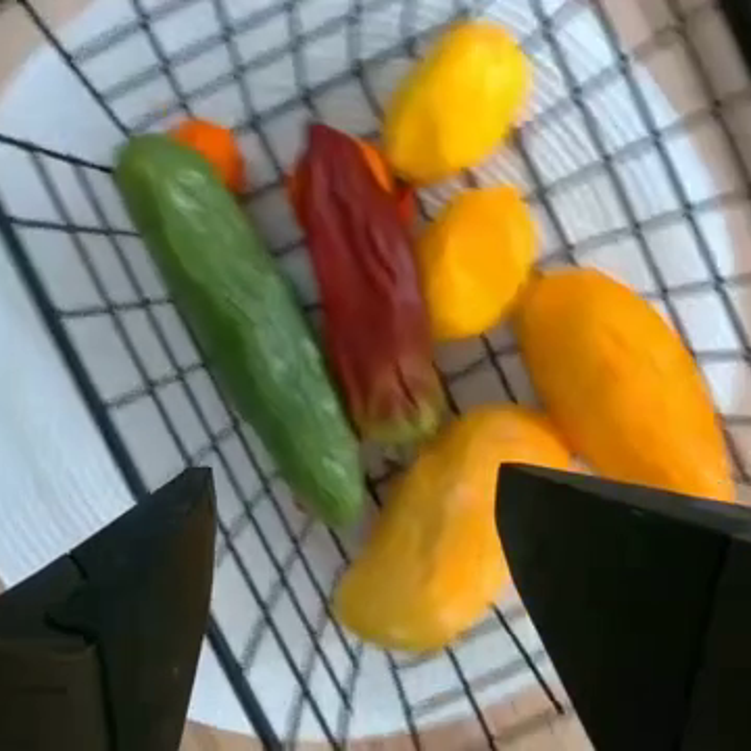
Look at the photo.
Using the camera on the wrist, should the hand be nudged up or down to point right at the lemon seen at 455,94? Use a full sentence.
In my own camera frame, to point at the lemon seen at 455,94 I have to go up.
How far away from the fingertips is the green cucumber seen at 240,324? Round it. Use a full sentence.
Right now, the green cucumber seen at 240,324 is 15cm from the gripper tips.
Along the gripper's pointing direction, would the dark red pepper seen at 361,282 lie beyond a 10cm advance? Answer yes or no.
Yes.
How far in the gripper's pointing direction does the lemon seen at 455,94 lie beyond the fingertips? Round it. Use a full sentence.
Along the tool axis, the lemon seen at 455,94 sits beyond the tool tip by 18cm.
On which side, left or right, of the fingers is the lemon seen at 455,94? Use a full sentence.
To reach the lemon seen at 455,94, the hand has to go right.
